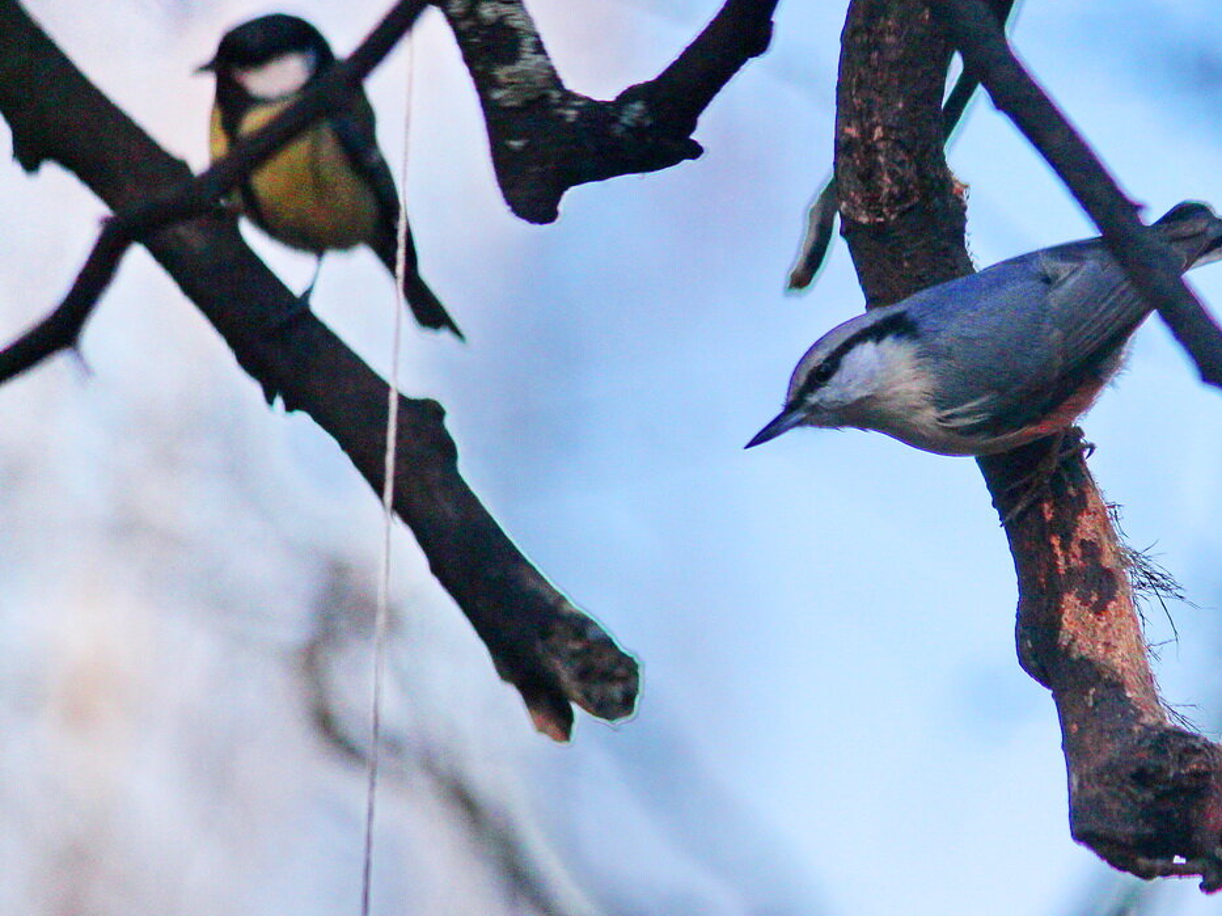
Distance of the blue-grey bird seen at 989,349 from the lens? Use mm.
~681 mm
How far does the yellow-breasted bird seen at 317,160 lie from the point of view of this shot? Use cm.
~62.0 cm
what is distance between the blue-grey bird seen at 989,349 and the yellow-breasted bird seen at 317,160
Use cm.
~20.4 cm
